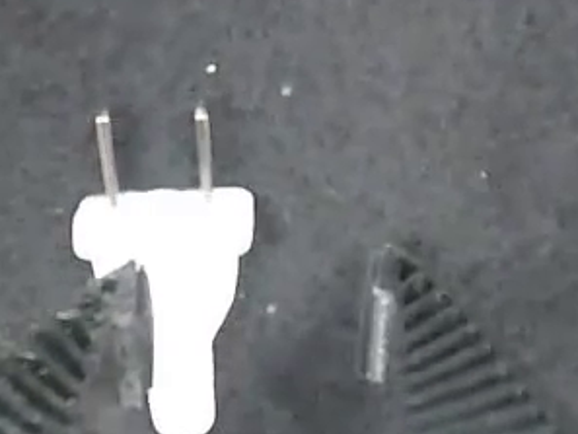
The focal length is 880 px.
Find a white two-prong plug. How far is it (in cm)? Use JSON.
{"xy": [187, 234], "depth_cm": 11.9}
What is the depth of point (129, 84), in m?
0.114
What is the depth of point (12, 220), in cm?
12.0
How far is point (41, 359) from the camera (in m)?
0.102
